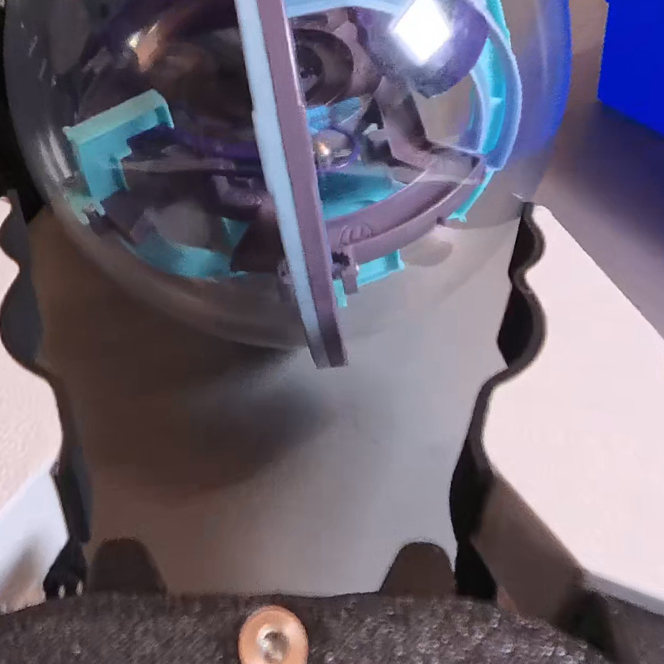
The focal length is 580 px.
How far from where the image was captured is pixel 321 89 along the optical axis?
10.5cm

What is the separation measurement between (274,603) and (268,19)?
0.079 metres

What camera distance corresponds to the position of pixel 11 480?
0.067 meters

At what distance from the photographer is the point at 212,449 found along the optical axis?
196mm

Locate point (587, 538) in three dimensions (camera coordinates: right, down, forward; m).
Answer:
(0.026, 0.021, 0.069)

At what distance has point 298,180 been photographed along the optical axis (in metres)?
0.093

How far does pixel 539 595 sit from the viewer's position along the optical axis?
0.243 ft

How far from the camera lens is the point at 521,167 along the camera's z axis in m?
0.131

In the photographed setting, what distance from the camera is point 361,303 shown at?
0.738 feet

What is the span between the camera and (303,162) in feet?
0.304

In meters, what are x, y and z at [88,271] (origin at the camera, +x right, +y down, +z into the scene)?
(-0.110, -0.029, 0.248)

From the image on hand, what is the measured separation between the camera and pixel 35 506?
67 mm

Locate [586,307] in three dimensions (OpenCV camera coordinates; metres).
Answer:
(0.040, -0.006, 0.098)
